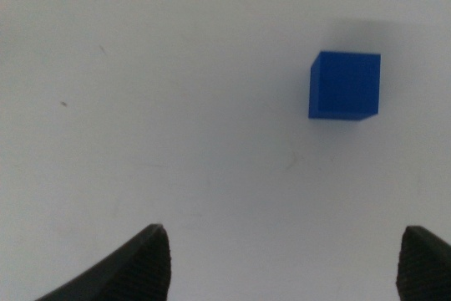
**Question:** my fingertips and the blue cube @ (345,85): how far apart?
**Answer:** 20.8 centimetres

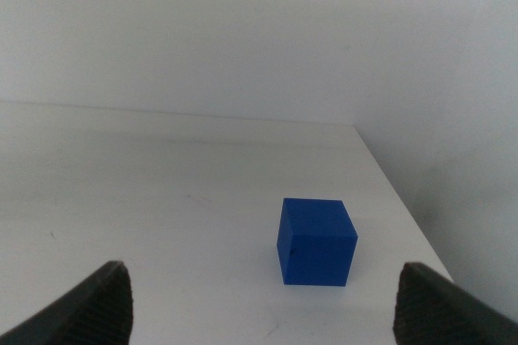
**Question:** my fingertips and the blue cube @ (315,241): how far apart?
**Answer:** 21.1 centimetres

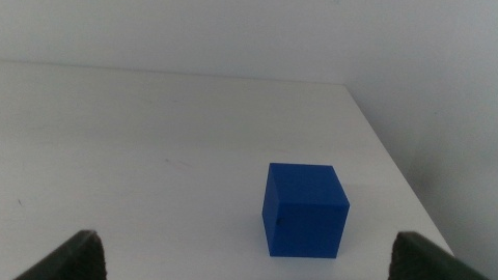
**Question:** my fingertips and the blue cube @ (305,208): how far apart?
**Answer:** 21.0 centimetres

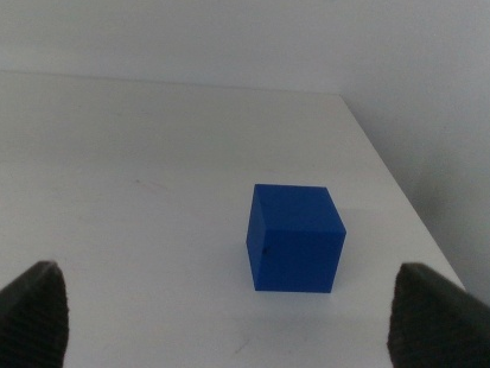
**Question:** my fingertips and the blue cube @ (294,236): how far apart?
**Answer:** 21.0 centimetres

